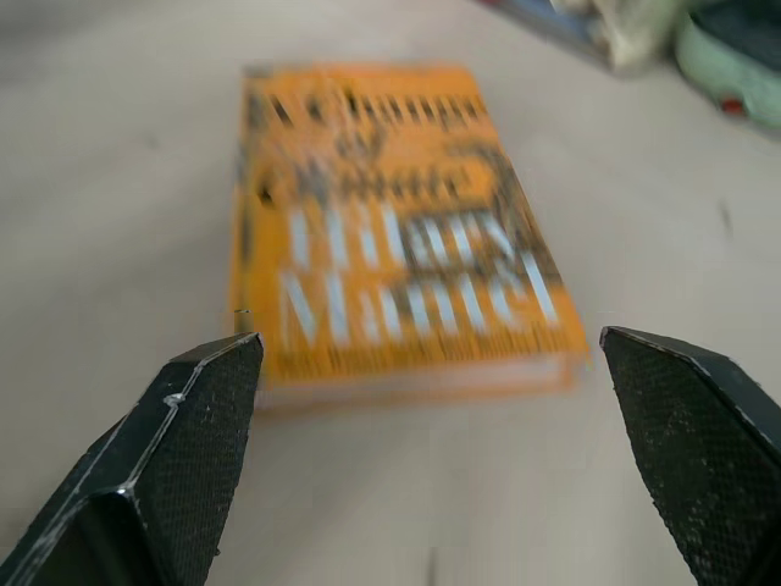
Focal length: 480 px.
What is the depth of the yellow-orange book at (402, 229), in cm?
25.3
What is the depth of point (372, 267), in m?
0.233
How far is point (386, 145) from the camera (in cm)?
28.5
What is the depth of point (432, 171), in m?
0.276
